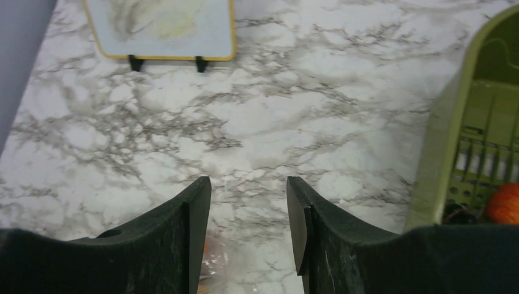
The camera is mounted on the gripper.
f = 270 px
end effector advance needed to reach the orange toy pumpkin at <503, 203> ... 6.6 cm
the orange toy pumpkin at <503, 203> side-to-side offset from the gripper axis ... right: 29.7 cm
